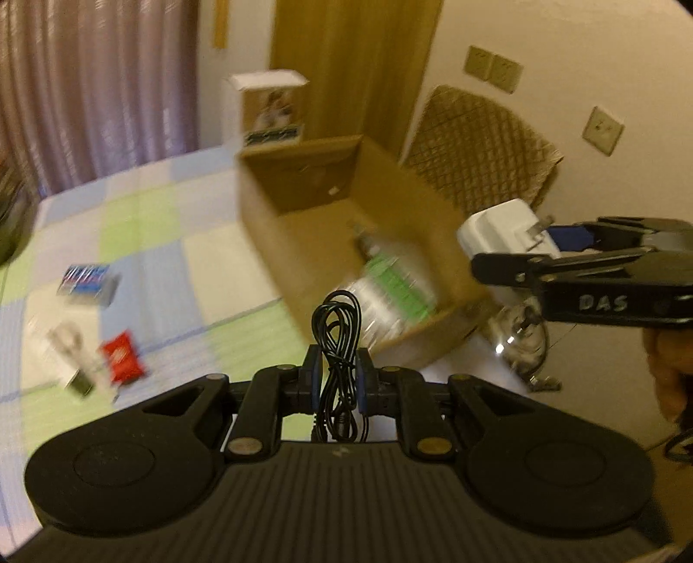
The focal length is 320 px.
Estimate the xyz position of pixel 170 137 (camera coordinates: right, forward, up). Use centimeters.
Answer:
(-82.5, 127.3, 66.6)

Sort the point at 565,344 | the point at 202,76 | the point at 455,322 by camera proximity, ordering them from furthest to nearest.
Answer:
the point at 202,76
the point at 565,344
the point at 455,322

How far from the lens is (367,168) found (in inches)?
20.08

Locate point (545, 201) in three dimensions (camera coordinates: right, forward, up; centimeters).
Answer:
(51.5, 69.4, 19.7)

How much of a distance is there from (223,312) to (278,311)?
72 millimetres

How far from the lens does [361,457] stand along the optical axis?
0.059 m

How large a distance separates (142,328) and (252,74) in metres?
0.510

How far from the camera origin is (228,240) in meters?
0.481

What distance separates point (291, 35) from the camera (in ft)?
1.929

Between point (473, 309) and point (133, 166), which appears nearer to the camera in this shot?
point (473, 309)

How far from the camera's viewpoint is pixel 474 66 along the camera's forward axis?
2.308 ft

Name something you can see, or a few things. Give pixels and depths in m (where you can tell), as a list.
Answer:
- red sachet (124, 357): 0.307 m
- blue packet (87, 284): 0.340 m
- open cardboard box (269, 225)
- bundled black cable (337, 347)
- adapter (503, 236)
- checked bedspread (143, 225): 0.473 m

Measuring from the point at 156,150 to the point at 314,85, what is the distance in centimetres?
98.6

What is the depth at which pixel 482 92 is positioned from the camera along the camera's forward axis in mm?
725

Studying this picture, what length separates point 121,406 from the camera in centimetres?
28.1

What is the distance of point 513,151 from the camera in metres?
0.667

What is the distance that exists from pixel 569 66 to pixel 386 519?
87.0cm

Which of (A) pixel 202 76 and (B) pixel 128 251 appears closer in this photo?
(B) pixel 128 251
